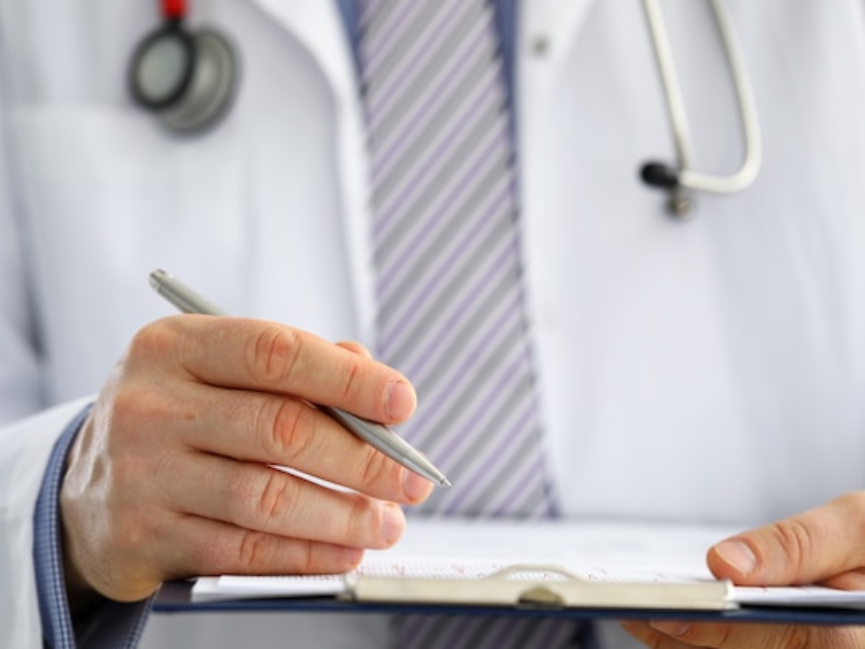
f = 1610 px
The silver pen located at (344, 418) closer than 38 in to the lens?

Yes.

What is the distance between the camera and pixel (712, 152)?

30.2 in.

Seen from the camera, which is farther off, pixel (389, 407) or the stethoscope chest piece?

The stethoscope chest piece.

